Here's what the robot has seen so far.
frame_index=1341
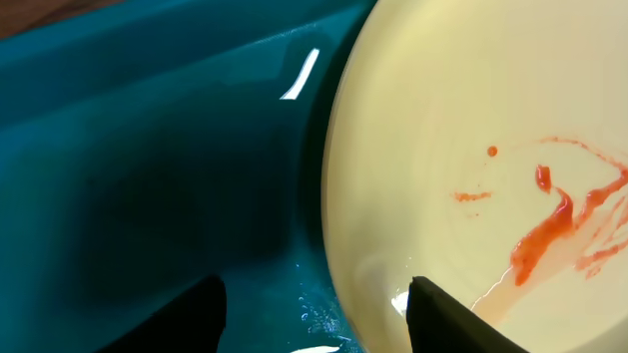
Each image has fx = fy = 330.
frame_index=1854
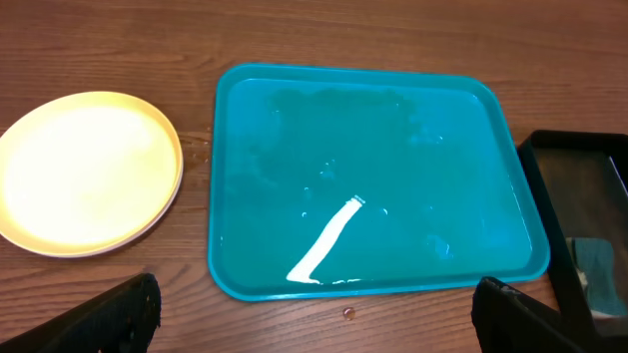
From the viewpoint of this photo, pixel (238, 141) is 0.403 m away.
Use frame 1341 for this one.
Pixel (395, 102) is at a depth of 0.105 m.
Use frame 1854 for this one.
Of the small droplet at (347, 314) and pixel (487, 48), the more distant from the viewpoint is pixel (487, 48).
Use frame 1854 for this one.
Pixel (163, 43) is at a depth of 0.447 m.
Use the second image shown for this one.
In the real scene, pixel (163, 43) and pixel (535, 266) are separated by 0.567 m, point to point.
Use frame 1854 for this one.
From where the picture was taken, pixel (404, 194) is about 0.410 m away.
